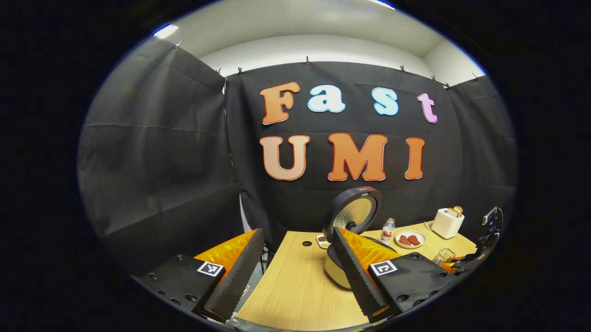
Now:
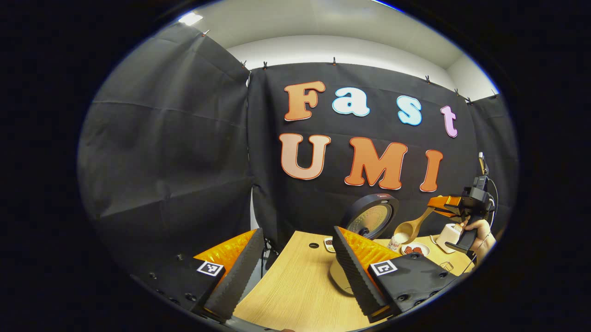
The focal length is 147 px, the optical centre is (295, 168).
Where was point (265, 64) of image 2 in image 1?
[239, 70]
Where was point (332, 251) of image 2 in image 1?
[325, 248]
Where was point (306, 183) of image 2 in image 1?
[291, 184]
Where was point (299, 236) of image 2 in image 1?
[292, 236]
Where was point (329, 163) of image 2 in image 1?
[311, 161]
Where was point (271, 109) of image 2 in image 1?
[249, 114]
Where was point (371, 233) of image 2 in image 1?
[359, 226]
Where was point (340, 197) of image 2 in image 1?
[325, 193]
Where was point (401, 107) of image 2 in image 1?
[376, 99]
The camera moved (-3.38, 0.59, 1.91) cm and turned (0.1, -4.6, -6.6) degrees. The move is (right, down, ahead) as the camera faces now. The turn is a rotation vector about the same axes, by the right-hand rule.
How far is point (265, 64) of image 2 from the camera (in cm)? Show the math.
Same point in image 1: (239, 70)
Lens distortion: too large to triangulate
Estimated depth ≈ 91.3 cm
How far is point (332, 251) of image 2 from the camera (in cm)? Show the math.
Same point in image 1: (325, 248)
Lens distortion: too large to triangulate
Estimated depth ≈ 64.6 cm
